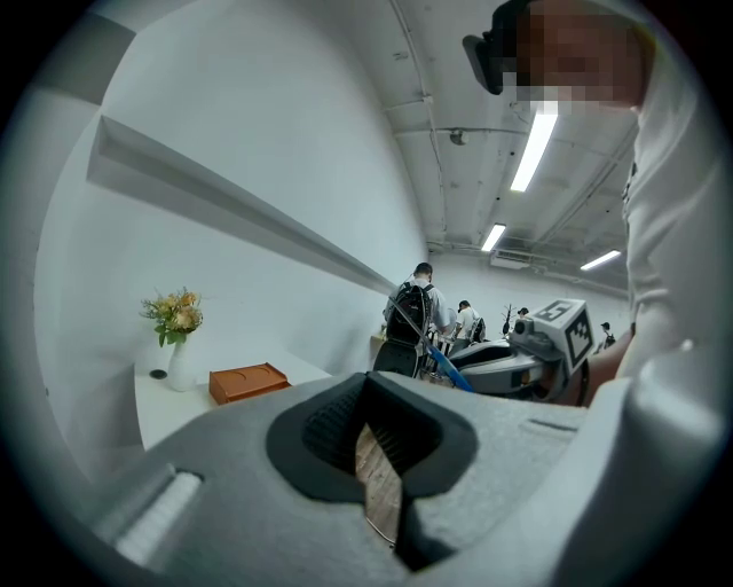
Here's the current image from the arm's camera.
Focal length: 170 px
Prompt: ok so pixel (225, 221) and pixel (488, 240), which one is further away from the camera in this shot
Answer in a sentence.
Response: Seen from the camera, of pixel (225, 221) and pixel (488, 240) the further one is pixel (488, 240).

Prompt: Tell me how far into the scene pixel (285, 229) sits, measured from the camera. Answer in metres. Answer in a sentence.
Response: Along the camera's viewing axis, pixel (285, 229) is 0.896 m out.

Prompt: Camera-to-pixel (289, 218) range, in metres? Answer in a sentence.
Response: The photo places pixel (289, 218) at a depth of 0.756 m.

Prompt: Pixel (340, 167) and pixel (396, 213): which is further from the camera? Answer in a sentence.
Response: Looking at pixel (340, 167) and pixel (396, 213), the one further back is pixel (396, 213).

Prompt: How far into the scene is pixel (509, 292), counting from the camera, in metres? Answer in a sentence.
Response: The camera depth at pixel (509, 292) is 4.427 m.

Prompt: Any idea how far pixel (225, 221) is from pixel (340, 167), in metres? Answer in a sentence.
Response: The distance from pixel (225, 221) to pixel (340, 167) is 0.769 m.

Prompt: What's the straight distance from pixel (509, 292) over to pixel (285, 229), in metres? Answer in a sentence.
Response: Pixel (509, 292) and pixel (285, 229) sit about 5.981 m from each other.

